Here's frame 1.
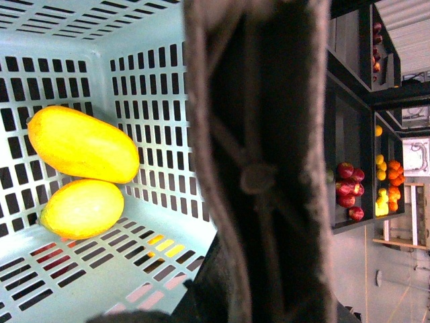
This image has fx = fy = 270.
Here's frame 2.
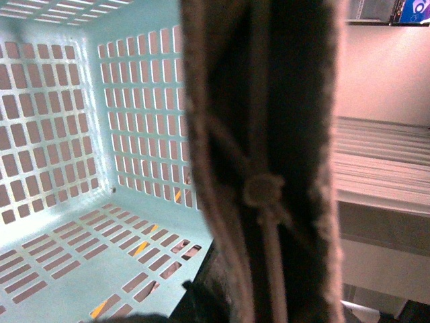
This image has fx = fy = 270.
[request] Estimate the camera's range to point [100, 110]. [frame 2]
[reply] 31.0 cm.
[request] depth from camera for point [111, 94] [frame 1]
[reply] 30.4 cm.
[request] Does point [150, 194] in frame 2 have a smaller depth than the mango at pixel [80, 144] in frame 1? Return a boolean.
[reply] False
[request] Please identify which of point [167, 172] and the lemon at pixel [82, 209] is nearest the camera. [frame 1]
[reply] The lemon at pixel [82, 209].
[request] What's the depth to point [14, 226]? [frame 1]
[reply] 26.7 cm.
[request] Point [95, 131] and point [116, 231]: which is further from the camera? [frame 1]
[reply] Point [116, 231].
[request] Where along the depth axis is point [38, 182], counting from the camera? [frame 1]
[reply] 27.4 cm.
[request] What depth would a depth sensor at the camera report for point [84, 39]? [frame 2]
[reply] 27.9 cm.
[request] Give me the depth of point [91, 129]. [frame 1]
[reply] 24.5 cm.
